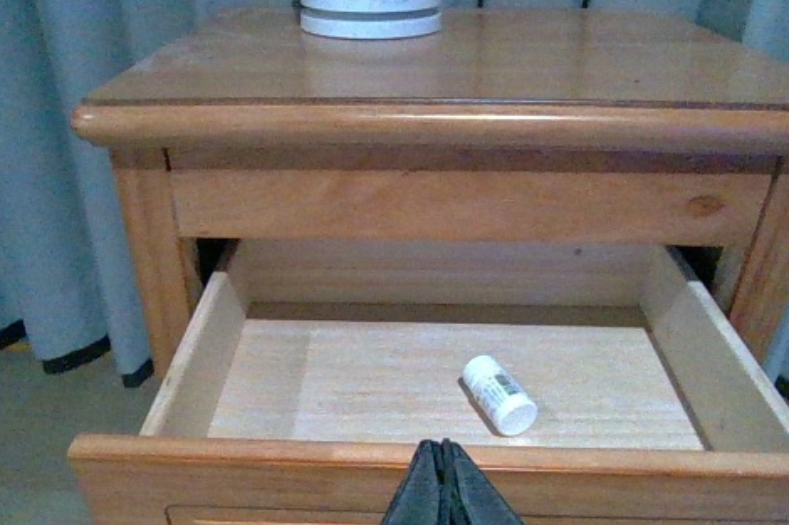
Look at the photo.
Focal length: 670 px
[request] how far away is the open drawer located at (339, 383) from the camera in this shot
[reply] around 48.6 centimeters
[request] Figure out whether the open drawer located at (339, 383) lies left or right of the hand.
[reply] left
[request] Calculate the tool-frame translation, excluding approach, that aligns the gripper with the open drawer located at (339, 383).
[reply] left: 3.3 centimeters / down: 20.9 centimeters
